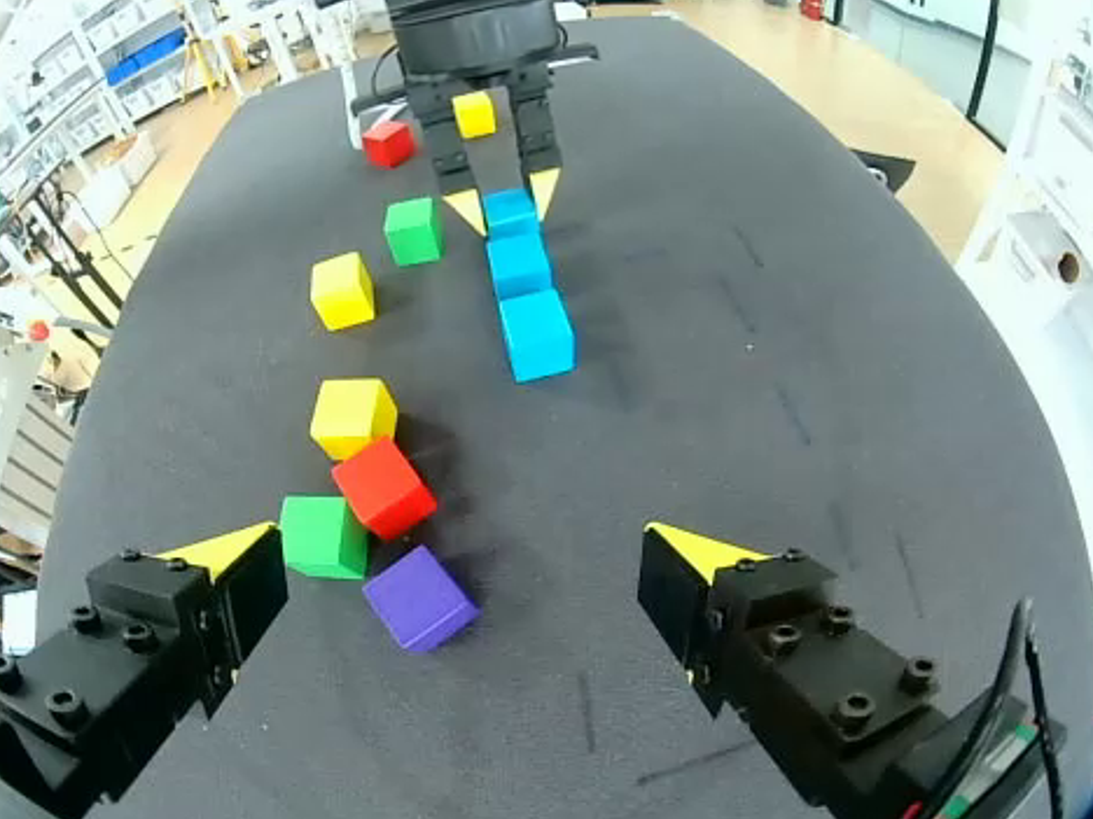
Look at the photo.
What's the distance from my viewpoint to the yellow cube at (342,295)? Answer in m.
0.27m

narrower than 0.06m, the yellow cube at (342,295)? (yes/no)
Yes

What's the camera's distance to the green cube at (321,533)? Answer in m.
0.18m

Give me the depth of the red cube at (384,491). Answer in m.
0.19m

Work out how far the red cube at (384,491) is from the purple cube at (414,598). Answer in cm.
5cm

